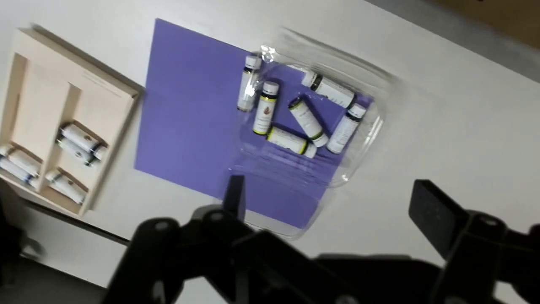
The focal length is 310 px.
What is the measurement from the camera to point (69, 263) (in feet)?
2.23

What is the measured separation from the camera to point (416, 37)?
408mm

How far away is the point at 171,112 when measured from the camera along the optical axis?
0.49m

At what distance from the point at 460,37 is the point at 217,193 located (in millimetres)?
434

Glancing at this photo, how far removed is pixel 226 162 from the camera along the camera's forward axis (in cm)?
52.1

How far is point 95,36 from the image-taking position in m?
0.45

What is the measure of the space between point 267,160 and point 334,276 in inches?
17.12

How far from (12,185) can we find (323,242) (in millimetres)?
606

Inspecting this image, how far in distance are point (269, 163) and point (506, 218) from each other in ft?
1.32

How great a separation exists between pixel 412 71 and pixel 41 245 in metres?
0.79

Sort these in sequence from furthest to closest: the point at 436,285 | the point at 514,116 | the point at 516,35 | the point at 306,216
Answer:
the point at 306,216 > the point at 514,116 > the point at 516,35 > the point at 436,285

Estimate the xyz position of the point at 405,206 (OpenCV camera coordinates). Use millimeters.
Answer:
(225, 89, 522)

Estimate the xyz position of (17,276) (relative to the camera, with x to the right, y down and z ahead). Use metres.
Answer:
(-0.565, 0.274, 0.688)

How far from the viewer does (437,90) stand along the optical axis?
43.4 cm

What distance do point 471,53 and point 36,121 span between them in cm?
67.6

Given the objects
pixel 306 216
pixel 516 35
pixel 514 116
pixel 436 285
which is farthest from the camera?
pixel 306 216

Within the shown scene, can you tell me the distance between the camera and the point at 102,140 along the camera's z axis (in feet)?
1.73

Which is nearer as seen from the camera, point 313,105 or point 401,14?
point 401,14

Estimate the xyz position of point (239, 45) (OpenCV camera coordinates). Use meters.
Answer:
(-0.045, -0.152, 0.437)

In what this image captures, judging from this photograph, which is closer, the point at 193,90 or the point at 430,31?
the point at 430,31

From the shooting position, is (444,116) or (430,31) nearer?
(430,31)

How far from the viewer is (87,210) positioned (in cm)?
60.4

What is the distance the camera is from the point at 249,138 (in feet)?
1.63
